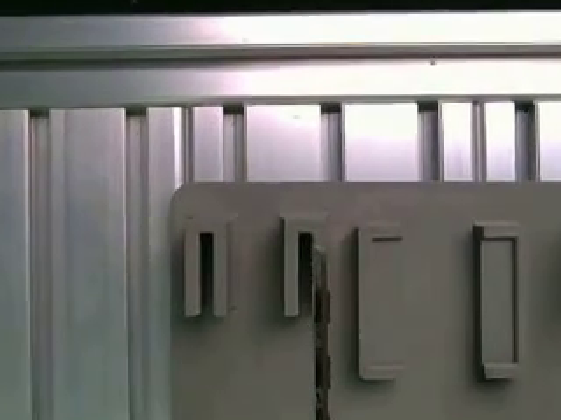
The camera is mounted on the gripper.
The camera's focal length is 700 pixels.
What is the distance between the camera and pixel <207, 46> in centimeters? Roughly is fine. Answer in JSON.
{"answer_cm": 28}
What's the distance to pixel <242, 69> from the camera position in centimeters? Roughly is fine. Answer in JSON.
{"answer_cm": 28}
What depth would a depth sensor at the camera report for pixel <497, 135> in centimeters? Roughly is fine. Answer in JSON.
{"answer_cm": 28}
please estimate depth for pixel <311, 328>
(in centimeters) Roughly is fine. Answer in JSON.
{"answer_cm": 28}
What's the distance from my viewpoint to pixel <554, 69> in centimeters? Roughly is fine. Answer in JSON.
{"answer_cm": 28}
